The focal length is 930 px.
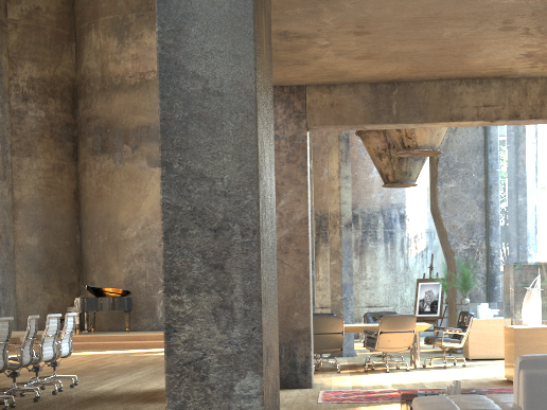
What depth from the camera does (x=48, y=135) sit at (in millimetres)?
26971

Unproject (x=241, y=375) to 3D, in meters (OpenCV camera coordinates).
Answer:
(-0.15, 0.77, 4.13)

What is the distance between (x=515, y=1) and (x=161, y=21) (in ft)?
17.8

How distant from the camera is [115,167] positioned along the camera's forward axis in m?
26.1

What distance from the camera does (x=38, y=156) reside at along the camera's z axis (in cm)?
2670

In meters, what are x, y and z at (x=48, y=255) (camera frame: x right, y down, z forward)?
(-6.38, 1.46, 26.55)

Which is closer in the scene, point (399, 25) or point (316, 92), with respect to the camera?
point (399, 25)

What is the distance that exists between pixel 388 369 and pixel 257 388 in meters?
10.7

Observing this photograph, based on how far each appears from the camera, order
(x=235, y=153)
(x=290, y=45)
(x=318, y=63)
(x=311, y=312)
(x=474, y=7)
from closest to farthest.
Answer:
1. (x=235, y=153)
2. (x=474, y=7)
3. (x=290, y=45)
4. (x=318, y=63)
5. (x=311, y=312)

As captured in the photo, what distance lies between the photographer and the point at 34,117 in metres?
26.8

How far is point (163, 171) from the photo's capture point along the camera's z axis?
4246 millimetres

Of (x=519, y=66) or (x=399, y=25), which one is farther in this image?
(x=519, y=66)

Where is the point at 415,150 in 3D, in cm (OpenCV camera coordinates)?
(245, -92, 1632)

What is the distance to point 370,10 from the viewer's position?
9.05m

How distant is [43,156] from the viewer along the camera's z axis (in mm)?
26806

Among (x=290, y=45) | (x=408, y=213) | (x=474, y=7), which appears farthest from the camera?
(x=408, y=213)

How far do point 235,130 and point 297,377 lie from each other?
25.9 feet

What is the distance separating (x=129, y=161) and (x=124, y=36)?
3.40m

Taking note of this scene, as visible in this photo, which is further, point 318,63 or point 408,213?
point 408,213

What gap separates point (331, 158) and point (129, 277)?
9.43m

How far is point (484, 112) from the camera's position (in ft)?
39.0

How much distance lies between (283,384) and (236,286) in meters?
7.78

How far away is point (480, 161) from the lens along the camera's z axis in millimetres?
18247
